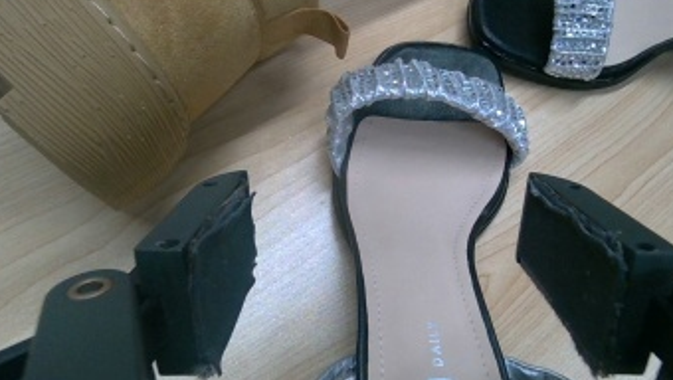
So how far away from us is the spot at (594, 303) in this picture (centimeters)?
7.7 cm
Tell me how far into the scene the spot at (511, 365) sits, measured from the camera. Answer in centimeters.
14.1 cm
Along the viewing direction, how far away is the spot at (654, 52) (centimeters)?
25.1 cm
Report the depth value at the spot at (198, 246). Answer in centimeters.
7.7 cm
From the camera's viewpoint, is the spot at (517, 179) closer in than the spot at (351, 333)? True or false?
False
